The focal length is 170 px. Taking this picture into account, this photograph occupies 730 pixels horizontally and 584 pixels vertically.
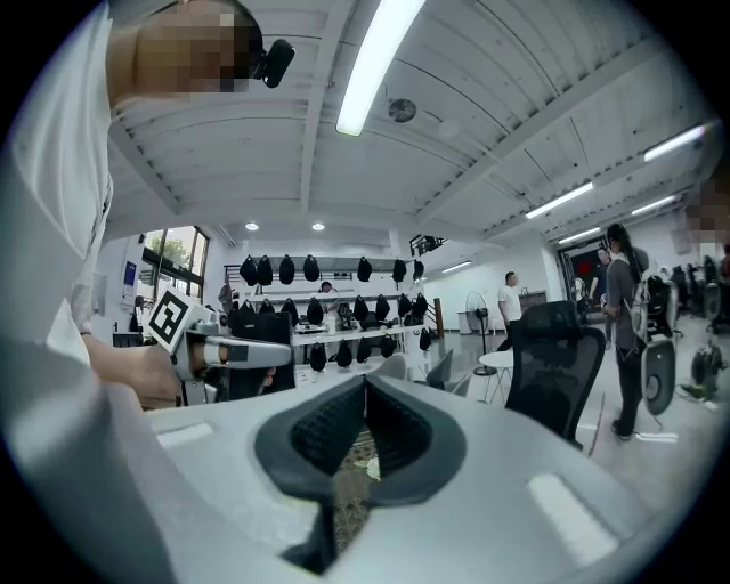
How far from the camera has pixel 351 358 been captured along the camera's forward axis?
1.62 m

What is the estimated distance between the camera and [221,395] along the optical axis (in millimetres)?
164

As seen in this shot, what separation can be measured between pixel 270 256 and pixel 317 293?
59.5 cm

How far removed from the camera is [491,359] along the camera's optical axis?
133.3 centimetres

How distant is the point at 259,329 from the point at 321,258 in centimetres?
111.8

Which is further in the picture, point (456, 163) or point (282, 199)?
point (282, 199)

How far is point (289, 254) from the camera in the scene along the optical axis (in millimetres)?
1582

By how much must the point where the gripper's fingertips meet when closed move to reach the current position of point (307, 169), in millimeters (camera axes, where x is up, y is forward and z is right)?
(1307, 1395, -605)

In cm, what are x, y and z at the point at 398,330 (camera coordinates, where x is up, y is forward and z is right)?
(-44.1, 186.3, 35.6)

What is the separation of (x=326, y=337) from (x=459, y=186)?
2552mm

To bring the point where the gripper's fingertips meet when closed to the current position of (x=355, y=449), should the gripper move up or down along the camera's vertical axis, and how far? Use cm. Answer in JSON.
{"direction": "down", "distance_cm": 60.5}

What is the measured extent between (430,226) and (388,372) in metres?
2.75

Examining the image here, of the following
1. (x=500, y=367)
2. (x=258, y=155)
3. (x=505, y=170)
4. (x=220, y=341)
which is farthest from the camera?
(x=505, y=170)

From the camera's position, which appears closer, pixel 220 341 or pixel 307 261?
pixel 220 341

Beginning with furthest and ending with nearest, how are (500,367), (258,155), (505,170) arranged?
(505,170) > (258,155) > (500,367)

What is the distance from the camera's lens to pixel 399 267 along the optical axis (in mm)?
1935

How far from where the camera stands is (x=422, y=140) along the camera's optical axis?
1.46m

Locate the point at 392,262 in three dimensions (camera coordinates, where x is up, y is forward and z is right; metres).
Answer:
(0.346, 2.100, 0.327)

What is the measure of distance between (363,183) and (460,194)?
1386 millimetres

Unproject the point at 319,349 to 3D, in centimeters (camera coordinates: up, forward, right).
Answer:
(-53.7, 148.3, -42.5)

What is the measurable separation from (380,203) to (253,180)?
188.6cm

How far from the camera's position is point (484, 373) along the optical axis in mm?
2460

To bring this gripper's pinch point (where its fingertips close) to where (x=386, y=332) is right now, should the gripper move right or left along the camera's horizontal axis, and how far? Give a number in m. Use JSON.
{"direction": "right", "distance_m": 0.216}

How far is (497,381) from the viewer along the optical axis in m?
2.06

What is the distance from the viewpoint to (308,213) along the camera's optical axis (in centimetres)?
231.6

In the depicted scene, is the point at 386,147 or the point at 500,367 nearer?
the point at 500,367

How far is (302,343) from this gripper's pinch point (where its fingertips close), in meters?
1.58
